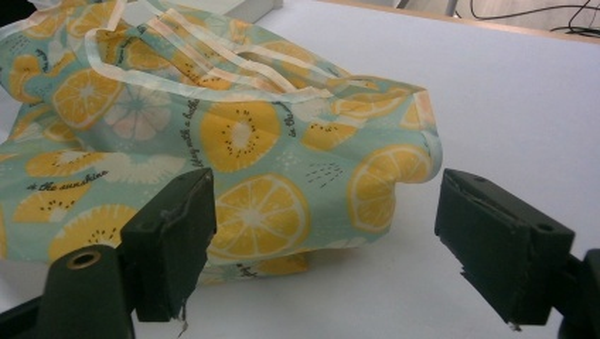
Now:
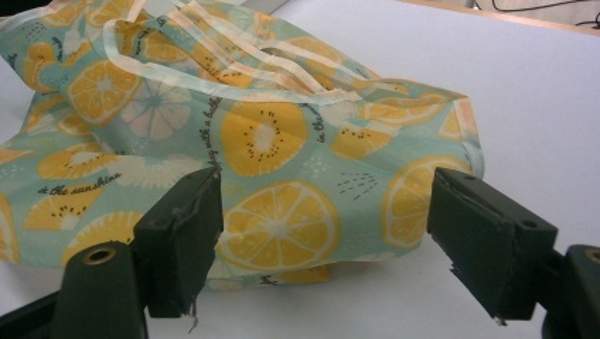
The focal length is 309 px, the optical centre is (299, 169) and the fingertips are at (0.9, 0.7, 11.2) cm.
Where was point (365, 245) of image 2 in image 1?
[335, 230]
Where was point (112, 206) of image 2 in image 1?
[100, 201]
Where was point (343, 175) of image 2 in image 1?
[311, 166]
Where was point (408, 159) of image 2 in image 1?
[371, 148]
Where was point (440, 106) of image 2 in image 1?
[402, 99]
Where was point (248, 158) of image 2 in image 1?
[227, 155]
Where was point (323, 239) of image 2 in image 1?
[294, 225]
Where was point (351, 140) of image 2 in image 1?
[320, 134]
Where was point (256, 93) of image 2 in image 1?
[232, 94]
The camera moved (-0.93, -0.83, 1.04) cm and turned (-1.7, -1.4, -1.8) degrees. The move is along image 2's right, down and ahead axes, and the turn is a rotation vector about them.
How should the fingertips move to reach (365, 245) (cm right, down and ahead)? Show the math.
In image 1: (335, 230)
Lens distortion: small
With the camera's turn undone = (335, 230) rotated by (1.7, 1.4, 1.8) degrees = (341, 222)
Parallax in x = 341 - 365 = -24 px
Pixels from centre = 341 - 299 = 42 px
Depth = (focal length * move right - pixels from centre * move ahead) / parallax = (309 * (-0.93) - 42 * 1.04) / (-24) = (-287.37 - 43.68) / (-24) = -331.05 / (-24) = 13.8 cm
Right of the camera = (x - centre x) * depth / focal length = (365 - 299) * 13.8 / 309 = 2.9 cm
Down from the camera = (y - centre y) * depth / focal length = (245 - 169) * 13.8 / 309 = 3.4 cm
Offset = (right, down, depth) - fingertips = (2.9, 3.4, 13.8) - (0.9, 0.7, 11.2) = (2.0, 2.7, 2.6) cm
If I closed now, would that point be between the fingertips? no
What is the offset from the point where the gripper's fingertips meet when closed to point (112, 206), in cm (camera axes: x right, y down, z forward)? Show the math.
In image 1: (100, 201)
Lens distortion: small
With the camera's turn undone = (100, 201) rotated by (1.7, 1.4, 1.8) degrees = (110, 185)
Parallax in y = 185 - 206 = -21 px
Pixels from centre = 185 - 169 = 16 px
Depth = (focal length * move down - pixels from centre * move ahead) / parallax = (309 * (-0.83) - 16 * 1.04) / (-21) = (-256.47 - 16.64) / (-21) = -273.11 / (-21) = 13.0 cm
Right of the camera = (x - centre x) * depth / focal length = (112 - 299) * 13.0 / 309 = -7.9 cm
Down from the camera = (y - centre y) * depth / focal length = (206 - 169) * 13.0 / 309 = 1.6 cm
Offset = (right, down, depth) - fingertips = (-7.9, 1.6, 13.0) - (0.9, 0.7, 11.2) = (-8.8, 0.9, 1.8) cm
If I closed now, would that point be between the fingertips? no
